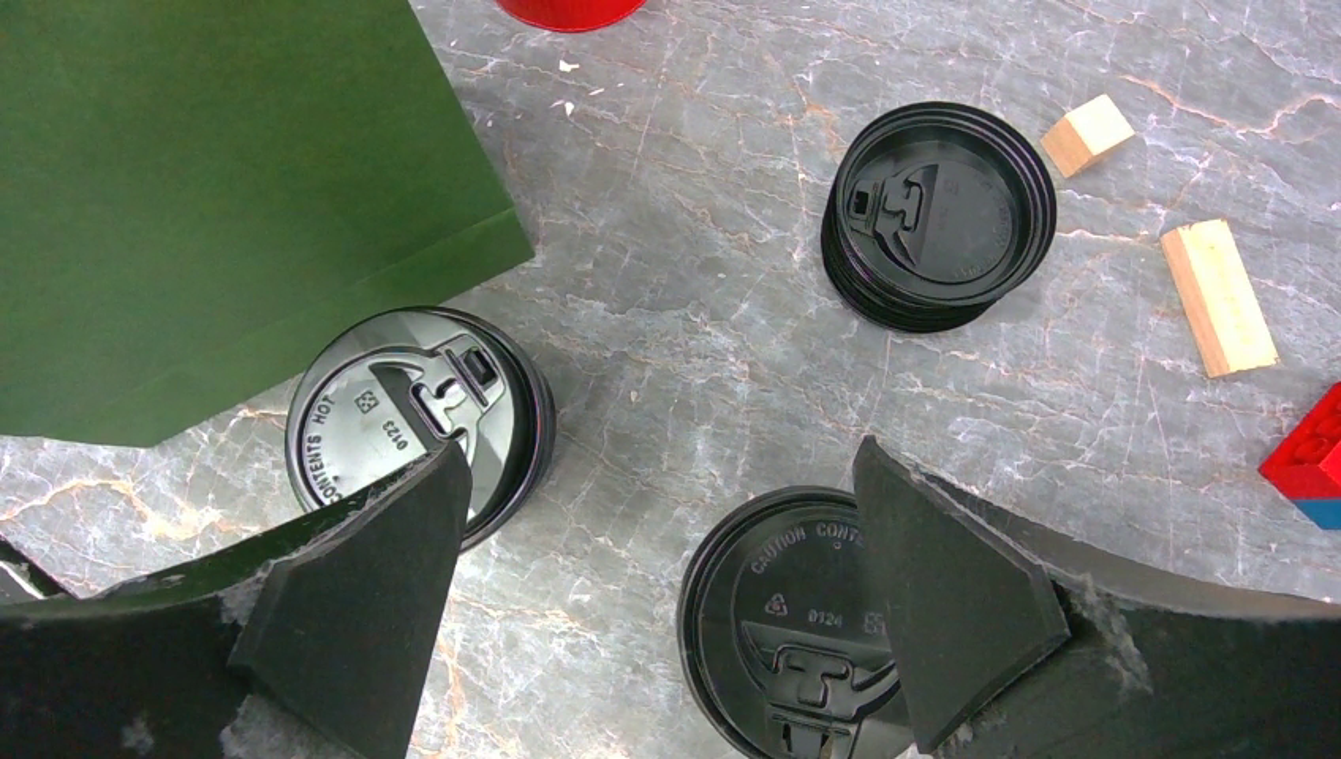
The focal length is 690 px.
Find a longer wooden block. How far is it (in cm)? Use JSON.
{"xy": [1231, 332], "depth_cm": 32.1}
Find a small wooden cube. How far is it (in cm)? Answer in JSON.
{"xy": [1091, 130], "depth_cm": 33.1}
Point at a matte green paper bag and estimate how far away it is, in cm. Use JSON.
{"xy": [253, 196], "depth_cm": 19.5}
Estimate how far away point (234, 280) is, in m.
0.23
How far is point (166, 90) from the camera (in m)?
0.15
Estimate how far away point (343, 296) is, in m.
0.28
